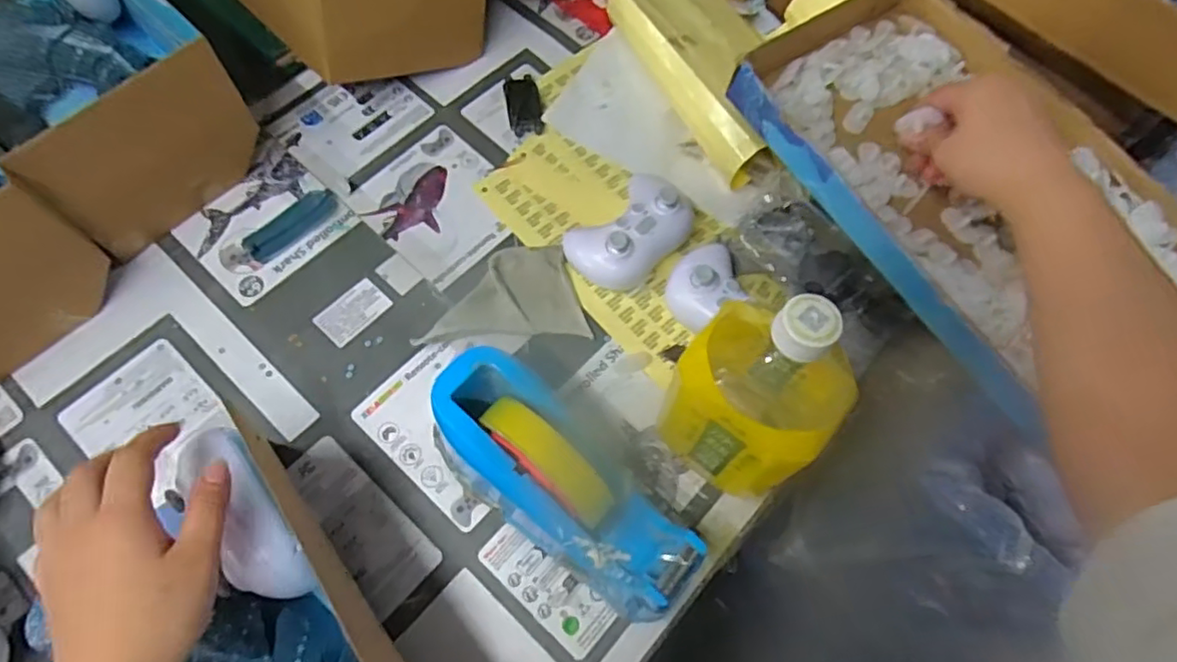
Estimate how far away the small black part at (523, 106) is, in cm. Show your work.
Opposite edges: (511, 78), (522, 138)
Real size ≈ 5.8 cm
Size in the image = √((522 − 511)² + (138 − 78)²) = 61 px
Focal length ≈ 630 px
Depth = focal length × real size ÷ size in the image = 630 × 5.8 ÷ 61 = 59.9 cm
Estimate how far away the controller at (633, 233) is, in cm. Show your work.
Opposite edges: (584, 277), (674, 186)
Real size ≈ 10.7 cm
Size in the image = √((674 − 584)² + (277 − 186)²) = 128 px
Depth = focal length × real size ÷ size in the image = 630 × 10.7 ÷ 128 = 52.7 cm
